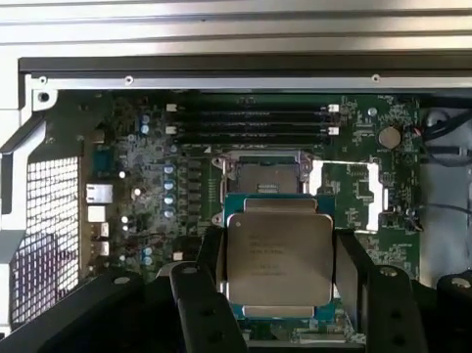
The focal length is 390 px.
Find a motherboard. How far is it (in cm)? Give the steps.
Location: (180, 152)
Opposite edges: (114, 186), (418, 183)
Size in pixels = √((418 - 114)² + (186 - 183)²) = 304 px
True size ≈ 28.5 cm
Depth = focal length · true size / size in pixels = 390 · 28.5 / 304 = 36.6 cm
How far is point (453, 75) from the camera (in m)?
0.215
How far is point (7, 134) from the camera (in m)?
0.223
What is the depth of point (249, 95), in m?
0.368
